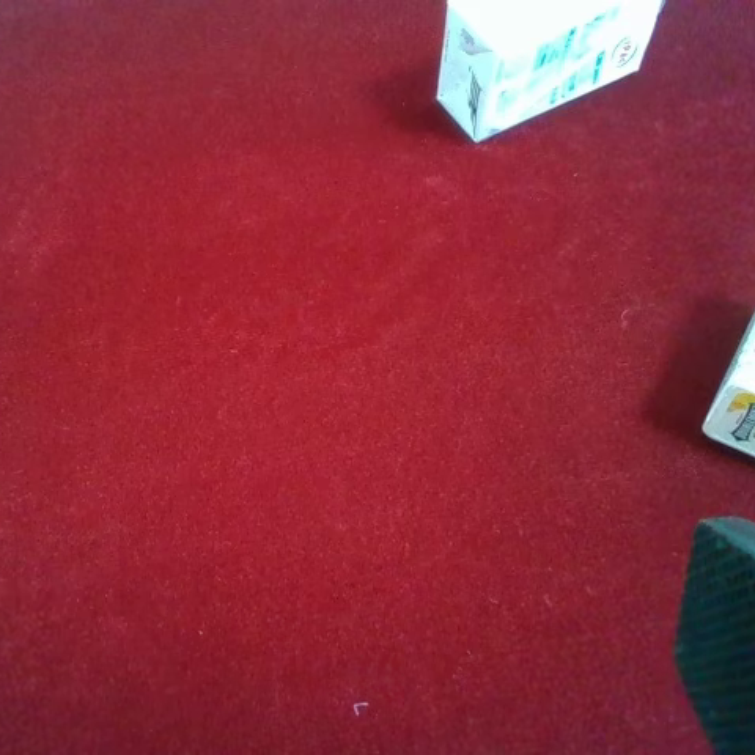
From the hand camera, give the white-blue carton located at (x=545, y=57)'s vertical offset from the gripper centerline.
up by 28 millimeters
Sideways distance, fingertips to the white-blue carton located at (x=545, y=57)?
right by 145 millimeters
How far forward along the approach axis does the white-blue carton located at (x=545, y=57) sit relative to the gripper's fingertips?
409 millimeters
